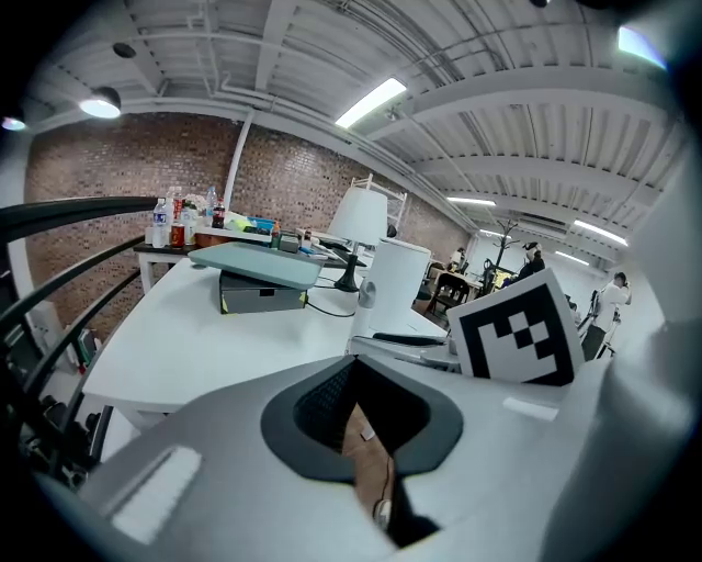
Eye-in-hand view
How far is the surface at (465, 146) from me, looking through this camera? 2.11 metres.
How far is the surface at (460, 204) from me, looking through this camera? 4.49 metres.
How far is the surface at (314, 168) from me, looking through this camera? 2.66 metres.
How far is the surface at (255, 324) from me, looking through this camera? 0.31 metres.
How far is the surface at (421, 270) from me, looking through this camera? 0.38 metres.
How far is the surface at (486, 217) from me, looking through this camera? 4.34 metres.
Looking at this photo, what's the depth of the surface at (365, 156)? 3.01 metres.
